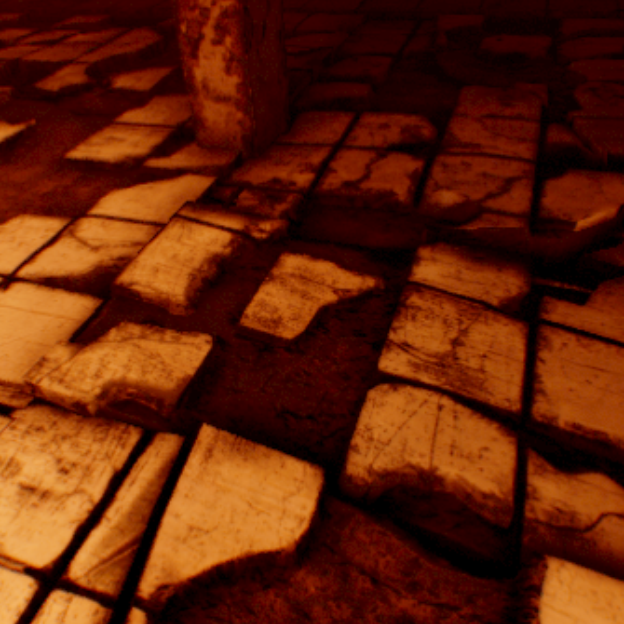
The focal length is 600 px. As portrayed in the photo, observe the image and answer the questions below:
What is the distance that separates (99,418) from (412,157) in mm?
2250

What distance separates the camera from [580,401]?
2.22 metres

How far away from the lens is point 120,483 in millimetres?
1854

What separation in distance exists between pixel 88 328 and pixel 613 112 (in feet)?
10.5

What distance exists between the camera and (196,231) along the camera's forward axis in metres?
2.71

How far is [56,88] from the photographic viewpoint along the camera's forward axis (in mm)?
4662

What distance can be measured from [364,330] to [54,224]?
170cm

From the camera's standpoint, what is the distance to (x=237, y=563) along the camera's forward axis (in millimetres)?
1558

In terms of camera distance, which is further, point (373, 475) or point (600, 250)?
point (600, 250)

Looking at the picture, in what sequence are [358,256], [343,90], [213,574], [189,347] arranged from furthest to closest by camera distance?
[343,90], [358,256], [189,347], [213,574]

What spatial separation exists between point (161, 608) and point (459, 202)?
232 cm

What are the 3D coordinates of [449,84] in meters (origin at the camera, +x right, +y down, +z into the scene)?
(1.00, -1.68, 4.46)

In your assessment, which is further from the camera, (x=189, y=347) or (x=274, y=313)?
(x=274, y=313)

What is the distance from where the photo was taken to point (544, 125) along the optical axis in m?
3.80

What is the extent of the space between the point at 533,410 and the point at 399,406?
49 cm

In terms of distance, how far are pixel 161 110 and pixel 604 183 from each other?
2.82m

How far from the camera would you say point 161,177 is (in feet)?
11.3

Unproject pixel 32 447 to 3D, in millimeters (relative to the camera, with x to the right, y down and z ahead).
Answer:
(-929, 450, 1924)

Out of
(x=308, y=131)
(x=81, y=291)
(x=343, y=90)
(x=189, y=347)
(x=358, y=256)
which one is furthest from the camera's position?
(x=343, y=90)

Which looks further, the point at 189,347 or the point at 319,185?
the point at 319,185

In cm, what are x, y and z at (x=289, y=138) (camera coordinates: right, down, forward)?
(-15, -109, 373)

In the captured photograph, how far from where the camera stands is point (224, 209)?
286 cm

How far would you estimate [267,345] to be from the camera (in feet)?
7.55
